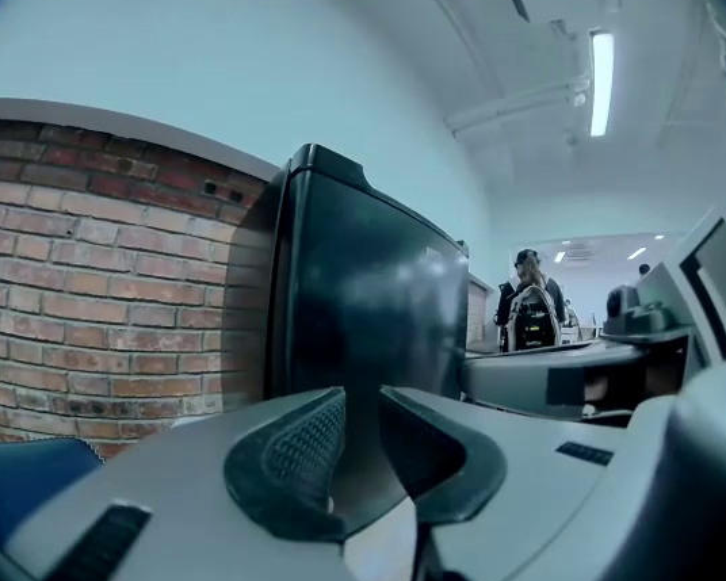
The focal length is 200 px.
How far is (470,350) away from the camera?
5.778ft

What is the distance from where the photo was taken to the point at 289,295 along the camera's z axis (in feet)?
0.513

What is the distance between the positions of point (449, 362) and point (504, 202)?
3.275 meters

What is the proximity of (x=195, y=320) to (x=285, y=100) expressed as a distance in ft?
2.240

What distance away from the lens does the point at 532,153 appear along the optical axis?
1849 millimetres

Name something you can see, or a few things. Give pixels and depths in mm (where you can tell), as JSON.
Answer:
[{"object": "brick wall", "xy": [73, 301]}, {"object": "fridge", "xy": [356, 287], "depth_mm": 194}, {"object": "person", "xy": [527, 262]}]

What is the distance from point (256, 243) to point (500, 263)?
10.360 feet

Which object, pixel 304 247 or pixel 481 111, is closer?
pixel 304 247

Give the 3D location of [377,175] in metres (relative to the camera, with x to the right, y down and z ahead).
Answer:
(0.060, -0.475, 0.775)

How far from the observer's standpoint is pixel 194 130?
305mm

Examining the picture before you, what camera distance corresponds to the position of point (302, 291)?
158 millimetres

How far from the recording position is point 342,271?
0.182 m

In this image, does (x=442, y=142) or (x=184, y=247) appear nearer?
(x=184, y=247)

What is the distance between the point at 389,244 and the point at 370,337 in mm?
104

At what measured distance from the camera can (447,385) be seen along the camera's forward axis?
1.158 ft

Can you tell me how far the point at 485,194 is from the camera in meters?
2.503

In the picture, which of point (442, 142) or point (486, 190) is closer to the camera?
point (442, 142)

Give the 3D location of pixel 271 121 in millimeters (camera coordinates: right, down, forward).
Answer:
(-253, -471, 440)
